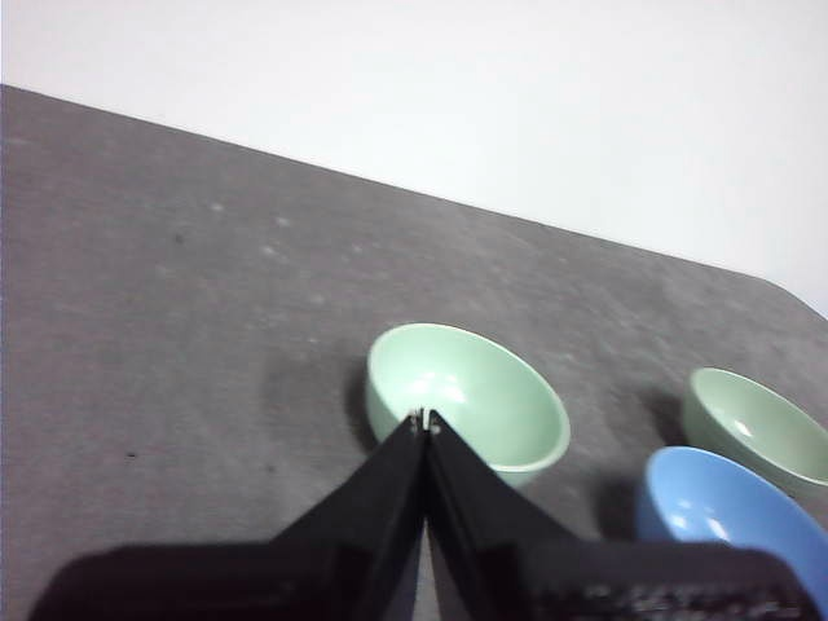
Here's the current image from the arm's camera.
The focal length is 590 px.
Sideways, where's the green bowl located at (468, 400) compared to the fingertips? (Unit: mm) 34 mm to the right
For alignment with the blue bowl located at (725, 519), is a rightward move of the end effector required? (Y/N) Y
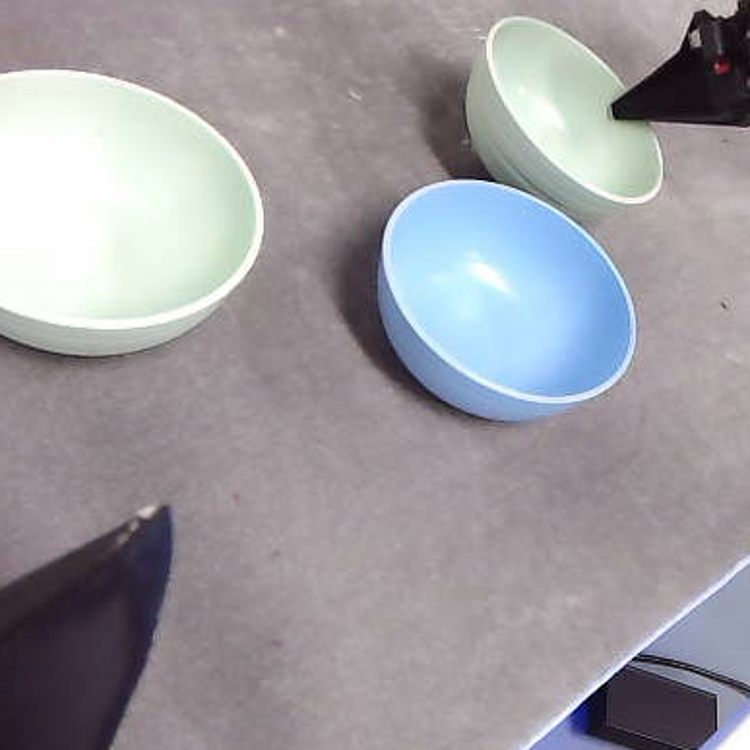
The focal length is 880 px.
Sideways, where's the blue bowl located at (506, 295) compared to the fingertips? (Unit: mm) 20 mm to the right
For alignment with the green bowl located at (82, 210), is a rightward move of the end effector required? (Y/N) N
